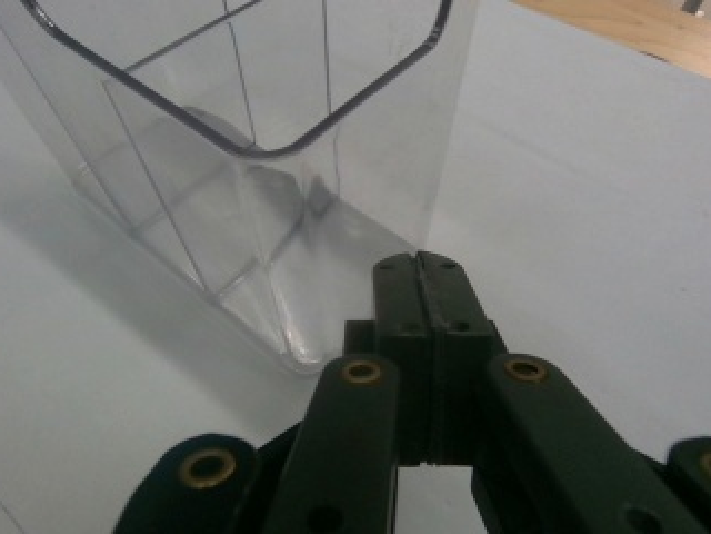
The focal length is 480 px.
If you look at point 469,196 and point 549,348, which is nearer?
point 549,348

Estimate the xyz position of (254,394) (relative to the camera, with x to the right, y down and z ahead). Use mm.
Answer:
(-28, 36, 138)

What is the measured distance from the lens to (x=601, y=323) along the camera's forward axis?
5.90 inches

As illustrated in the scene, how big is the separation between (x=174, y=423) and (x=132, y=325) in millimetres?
35

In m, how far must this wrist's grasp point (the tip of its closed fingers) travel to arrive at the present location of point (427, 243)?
0.059

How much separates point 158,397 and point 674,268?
17.0 centimetres

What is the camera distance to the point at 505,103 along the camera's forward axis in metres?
0.209

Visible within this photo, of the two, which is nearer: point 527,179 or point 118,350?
point 118,350

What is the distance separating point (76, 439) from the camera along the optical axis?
13.1cm

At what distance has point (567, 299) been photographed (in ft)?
0.508

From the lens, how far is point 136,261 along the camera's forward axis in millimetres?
163

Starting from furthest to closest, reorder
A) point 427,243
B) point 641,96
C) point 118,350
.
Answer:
point 641,96
point 427,243
point 118,350

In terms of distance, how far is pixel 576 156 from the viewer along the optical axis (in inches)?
7.52

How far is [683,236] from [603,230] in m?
0.029

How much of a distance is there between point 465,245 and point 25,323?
5.61 inches

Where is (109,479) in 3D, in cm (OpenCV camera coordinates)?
(-6.3, 5.5, 12.6)

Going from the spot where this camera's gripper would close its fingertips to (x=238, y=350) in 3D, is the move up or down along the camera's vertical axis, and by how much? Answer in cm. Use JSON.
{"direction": "down", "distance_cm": 1.8}

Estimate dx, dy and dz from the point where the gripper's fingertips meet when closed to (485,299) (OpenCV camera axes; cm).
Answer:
(3.0, 0.4, 4.3)

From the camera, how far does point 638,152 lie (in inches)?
7.59

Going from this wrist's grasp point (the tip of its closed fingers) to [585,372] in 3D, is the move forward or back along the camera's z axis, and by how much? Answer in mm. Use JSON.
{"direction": "forward", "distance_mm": 29}

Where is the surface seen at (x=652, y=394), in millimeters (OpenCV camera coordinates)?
(86, 37, 137)

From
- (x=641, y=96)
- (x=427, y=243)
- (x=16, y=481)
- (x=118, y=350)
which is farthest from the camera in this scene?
(x=641, y=96)

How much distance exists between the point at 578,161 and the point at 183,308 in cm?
15.8

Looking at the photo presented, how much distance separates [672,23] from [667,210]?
0.601 feet

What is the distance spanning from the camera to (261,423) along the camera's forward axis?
0.133m

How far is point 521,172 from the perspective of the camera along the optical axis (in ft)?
0.611
